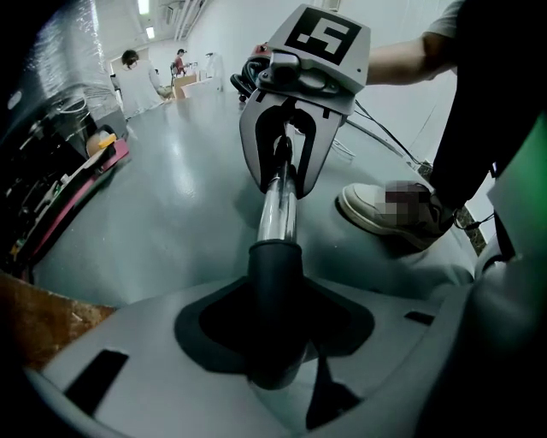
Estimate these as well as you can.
Give the depth of the point at (326, 110) relative to the camera.
=> 10.5 centimetres
Give the depth of the wand at (279, 209) relative to the camera.
=> 11.1 centimetres
Give the depth of the point at (213, 270) relative to the camera.
=> 15.9 centimetres
Give the depth of the point at (234, 127) relative to the camera.
=> 43.1 centimetres
Give the depth of the point at (208, 128) relative to the camera.
=> 41.8 centimetres
Give the depth of the point at (174, 245) relative to the camera.
=> 17.0 centimetres
How far from the camera would you say the point at (329, 179) is?
=> 30.4 centimetres
